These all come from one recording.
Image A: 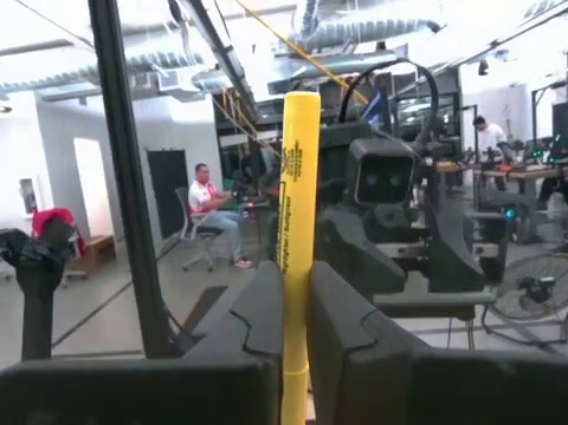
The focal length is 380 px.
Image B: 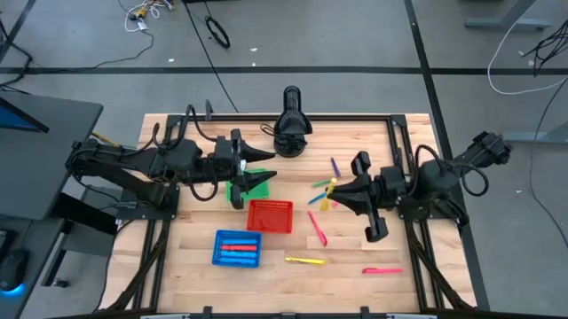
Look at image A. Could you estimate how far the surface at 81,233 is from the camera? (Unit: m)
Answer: 5.42 m
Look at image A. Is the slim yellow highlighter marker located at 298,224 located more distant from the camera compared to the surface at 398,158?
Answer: no
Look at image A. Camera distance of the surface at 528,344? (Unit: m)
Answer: 2.59 m
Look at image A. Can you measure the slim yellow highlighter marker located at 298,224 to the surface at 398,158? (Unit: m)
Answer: 0.23 m
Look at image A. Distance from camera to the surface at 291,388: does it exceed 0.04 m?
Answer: yes
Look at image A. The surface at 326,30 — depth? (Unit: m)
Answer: 4.60 m
